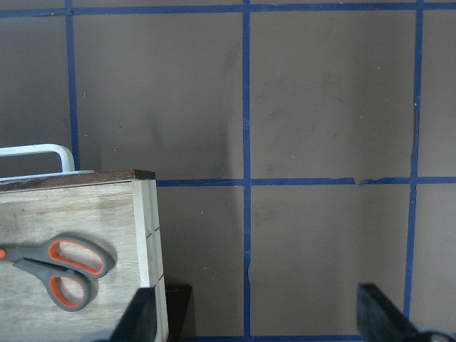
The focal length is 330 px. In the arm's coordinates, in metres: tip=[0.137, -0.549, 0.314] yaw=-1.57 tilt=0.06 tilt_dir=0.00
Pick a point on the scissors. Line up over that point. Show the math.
Scissors: at (62, 273)
Going straight down, the gripper lands at: (240, 202)
Error right in the picture ≈ -0.195 m
Error up in the picture ≈ -0.055 m
Picture right, in the arm's axes = (cos(yaw), sin(yaw)) = (cos(-1.57), sin(-1.57)) = (0.001, -1.000)
Picture up, in the arm's axes = (-sin(yaw), cos(yaw)) = (1.000, 0.001)
Move = error right * picture right + error up * picture up = -0.195 * (0.001, -1.000) + (-0.055) * (1.000, 0.001) = (-0.055, 0.195) m
Target = tip + move = (0.137, -0.549) + (-0.055, 0.195) = (0.082, -0.354) m
Distance to move = sqrt((-0.055)^2 + 0.195^2) = 0.203 m
Lined up before the move (within 0.02 m)? 0.203 >= 0.02, so no
